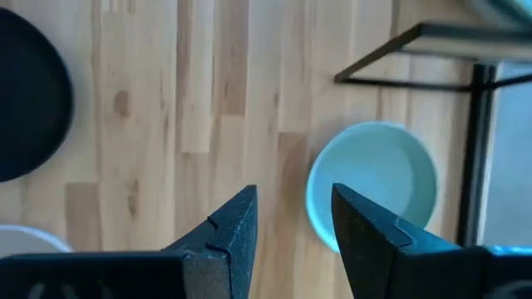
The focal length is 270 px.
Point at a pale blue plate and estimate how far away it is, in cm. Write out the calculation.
Position in the image: (374, 159)
Edge pixels: (306, 199), (433, 163)
Size in the image = sqrt((433 - 306)^2 + (199 - 163)^2) = 132 px
True size ≈ 18.4 cm
Distance from the camera = focal length * true size / size in the image = 270 * 18.4 / 132 = 37.6 cm
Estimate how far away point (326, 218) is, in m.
0.374
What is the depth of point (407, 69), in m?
0.371
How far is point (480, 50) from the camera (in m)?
0.204
